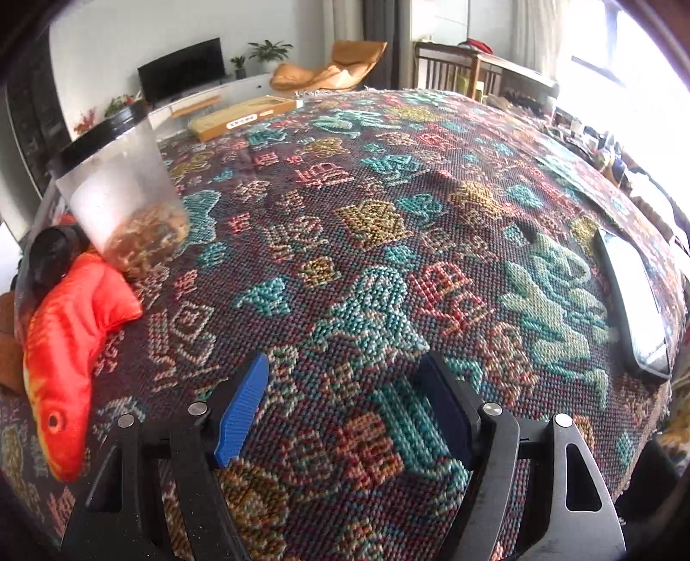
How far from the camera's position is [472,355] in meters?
0.12

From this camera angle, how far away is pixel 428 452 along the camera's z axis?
0.299 ft

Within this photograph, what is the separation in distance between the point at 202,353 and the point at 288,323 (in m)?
0.05

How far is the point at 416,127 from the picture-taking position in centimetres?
31.9

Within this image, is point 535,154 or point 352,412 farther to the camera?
point 535,154

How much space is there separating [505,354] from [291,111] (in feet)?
1.52

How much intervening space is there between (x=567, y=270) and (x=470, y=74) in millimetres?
2078

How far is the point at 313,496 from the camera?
0.271 ft

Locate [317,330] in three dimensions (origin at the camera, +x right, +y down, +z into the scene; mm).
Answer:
(-13, 22, 133)

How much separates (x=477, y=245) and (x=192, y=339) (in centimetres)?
18.7

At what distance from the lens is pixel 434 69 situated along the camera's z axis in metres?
1.60

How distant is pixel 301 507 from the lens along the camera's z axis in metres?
0.08

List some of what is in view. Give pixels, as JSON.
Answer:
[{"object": "phone", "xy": [634, 302]}, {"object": "clear tub", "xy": [125, 190]}]

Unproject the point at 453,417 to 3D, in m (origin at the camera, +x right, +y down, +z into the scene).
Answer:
(0.037, 0.044, 0.076)

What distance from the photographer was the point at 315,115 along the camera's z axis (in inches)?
14.19

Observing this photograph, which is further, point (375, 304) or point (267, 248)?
point (267, 248)

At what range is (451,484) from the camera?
0.266 ft
